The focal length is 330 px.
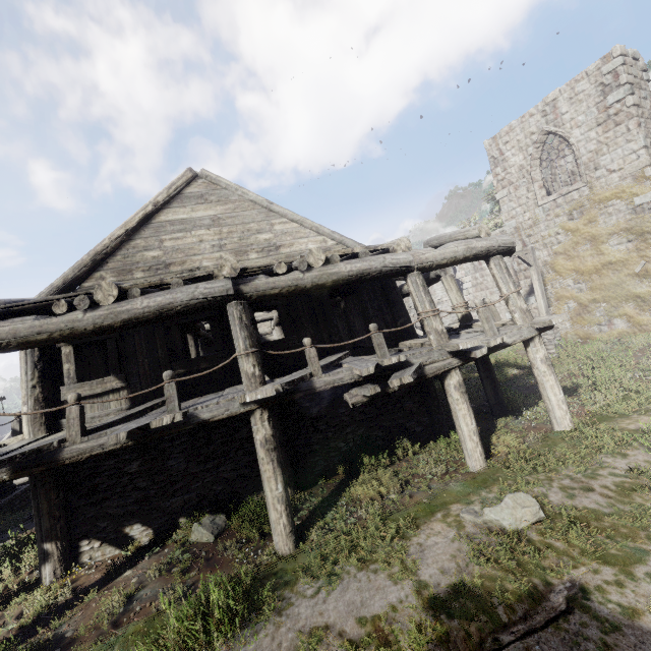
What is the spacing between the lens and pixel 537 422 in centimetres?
880

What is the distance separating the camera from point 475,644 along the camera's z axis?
332 cm

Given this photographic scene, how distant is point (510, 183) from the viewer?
674 inches

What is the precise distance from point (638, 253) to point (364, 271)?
1327cm

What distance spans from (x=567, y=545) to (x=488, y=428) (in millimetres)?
5250

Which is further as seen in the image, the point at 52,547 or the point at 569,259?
the point at 569,259

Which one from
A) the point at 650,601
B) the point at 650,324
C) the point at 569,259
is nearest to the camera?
the point at 650,601

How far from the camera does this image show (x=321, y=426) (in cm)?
866

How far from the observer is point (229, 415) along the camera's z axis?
588cm

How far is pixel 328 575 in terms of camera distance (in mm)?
4707

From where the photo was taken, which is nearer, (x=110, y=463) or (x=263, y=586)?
(x=263, y=586)

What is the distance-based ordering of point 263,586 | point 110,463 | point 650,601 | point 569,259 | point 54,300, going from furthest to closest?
1. point 569,259
2. point 110,463
3. point 54,300
4. point 263,586
5. point 650,601

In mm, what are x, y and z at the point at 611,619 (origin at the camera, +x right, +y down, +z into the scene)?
(2844, 2924, 3232)

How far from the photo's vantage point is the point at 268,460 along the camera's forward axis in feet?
19.4

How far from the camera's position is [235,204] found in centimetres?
924

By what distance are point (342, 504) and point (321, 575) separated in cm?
223

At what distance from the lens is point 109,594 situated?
580cm

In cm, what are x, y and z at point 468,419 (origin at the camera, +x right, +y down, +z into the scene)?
(311, 205, 709)

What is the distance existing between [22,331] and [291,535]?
5.86 meters

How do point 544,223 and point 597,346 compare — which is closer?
point 597,346

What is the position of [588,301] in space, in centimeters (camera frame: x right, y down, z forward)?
(1212, -110, 1500)

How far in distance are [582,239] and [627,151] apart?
3554 mm

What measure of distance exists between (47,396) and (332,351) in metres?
6.67
